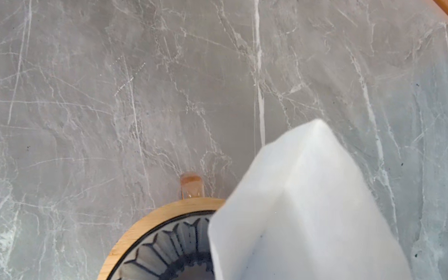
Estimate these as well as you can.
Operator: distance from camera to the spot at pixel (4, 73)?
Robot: 28.9 centimetres
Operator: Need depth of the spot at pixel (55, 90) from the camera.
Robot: 29.2 centimetres
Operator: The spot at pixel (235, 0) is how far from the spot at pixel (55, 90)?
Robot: 19.1 centimetres
